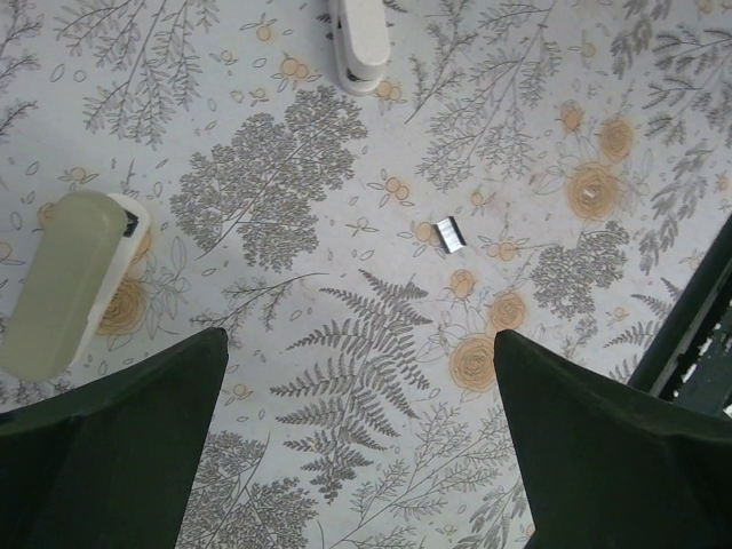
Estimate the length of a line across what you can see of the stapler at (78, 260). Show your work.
Actual size ~ 10.6 cm
Edges: (20, 378), (112, 194)
Apparent size = sqrt((112 - 20)**2 + (378 - 194)**2) = 206 px
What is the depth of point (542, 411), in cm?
10.9
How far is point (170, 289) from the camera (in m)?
0.269
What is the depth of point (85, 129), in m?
0.253
